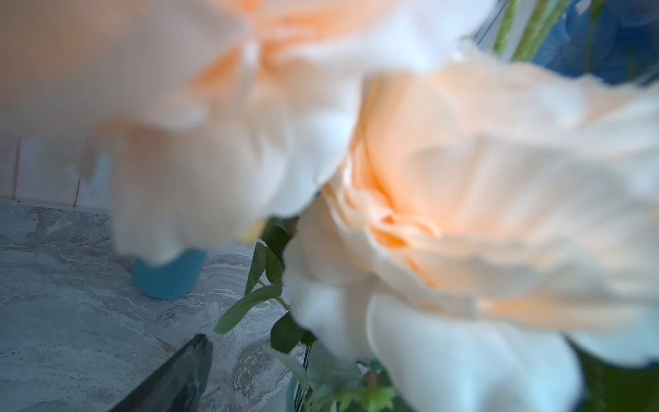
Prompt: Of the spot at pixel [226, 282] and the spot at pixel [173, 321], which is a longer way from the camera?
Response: The spot at pixel [226, 282].

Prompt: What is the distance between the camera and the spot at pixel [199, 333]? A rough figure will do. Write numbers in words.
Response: Three hundred seventy millimetres.

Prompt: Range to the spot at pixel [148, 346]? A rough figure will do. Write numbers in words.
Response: Three hundred nineteen millimetres.

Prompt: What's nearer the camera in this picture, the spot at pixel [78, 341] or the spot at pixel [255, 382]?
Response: The spot at pixel [78, 341].

